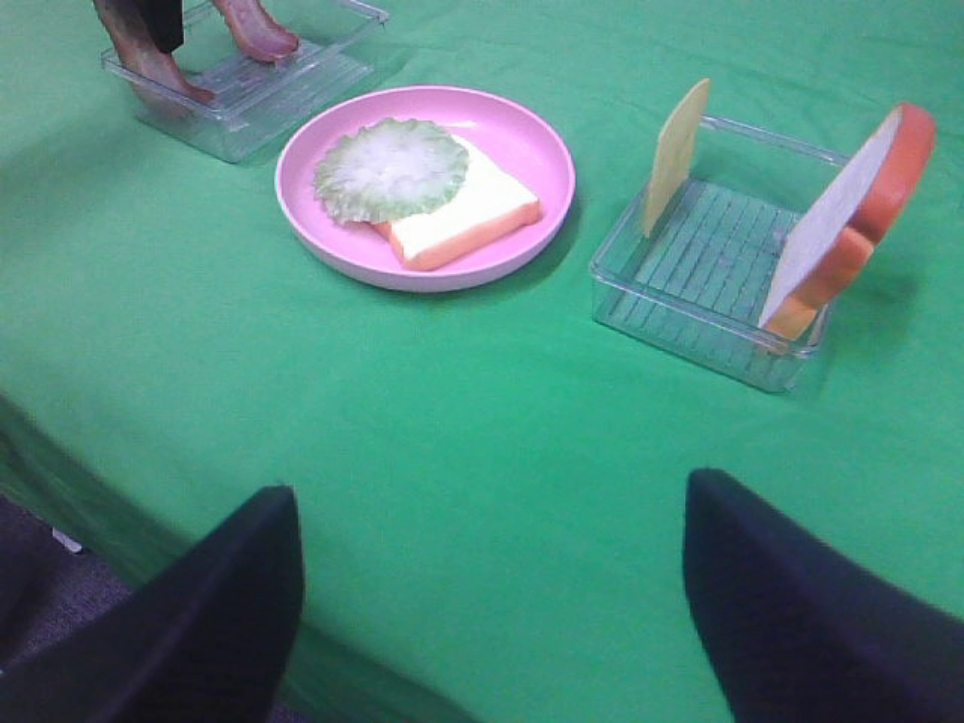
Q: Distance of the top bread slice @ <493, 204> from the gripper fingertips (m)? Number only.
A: 0.409
